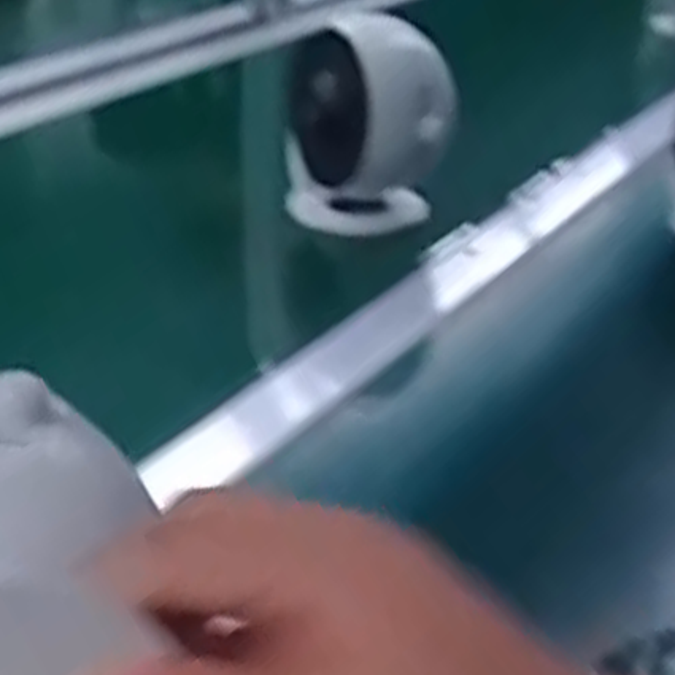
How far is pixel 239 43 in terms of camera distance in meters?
1.339

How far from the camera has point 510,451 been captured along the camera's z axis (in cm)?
58.4

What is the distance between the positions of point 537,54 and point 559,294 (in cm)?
68.4

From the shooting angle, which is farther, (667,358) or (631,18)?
(631,18)

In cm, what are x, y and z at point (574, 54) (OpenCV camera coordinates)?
(24.4, -29.1, 132.4)

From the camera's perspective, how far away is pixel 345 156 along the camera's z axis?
821 millimetres

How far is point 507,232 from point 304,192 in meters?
0.168

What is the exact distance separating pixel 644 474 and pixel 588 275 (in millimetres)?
171

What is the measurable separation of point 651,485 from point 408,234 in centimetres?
33.6

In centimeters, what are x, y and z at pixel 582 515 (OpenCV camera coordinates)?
(11.0, 8.0, 56.5)

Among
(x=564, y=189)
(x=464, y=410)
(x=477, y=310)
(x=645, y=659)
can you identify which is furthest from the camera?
(x=564, y=189)

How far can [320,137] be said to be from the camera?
32.96 inches

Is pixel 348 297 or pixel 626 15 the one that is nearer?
pixel 348 297

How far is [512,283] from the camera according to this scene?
0.694 m

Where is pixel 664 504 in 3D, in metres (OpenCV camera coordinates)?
(0.148, 0.075, 0.565)

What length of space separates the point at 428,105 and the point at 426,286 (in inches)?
4.96

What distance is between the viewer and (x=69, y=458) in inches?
11.79

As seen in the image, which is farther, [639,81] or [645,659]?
[639,81]

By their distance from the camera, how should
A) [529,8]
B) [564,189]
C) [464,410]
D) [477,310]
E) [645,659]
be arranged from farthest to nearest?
[529,8]
[564,189]
[477,310]
[464,410]
[645,659]

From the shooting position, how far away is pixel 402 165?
2.645 ft

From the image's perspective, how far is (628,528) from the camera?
21.93 inches

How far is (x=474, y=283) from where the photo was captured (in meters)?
0.812

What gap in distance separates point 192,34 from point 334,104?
0.576 meters
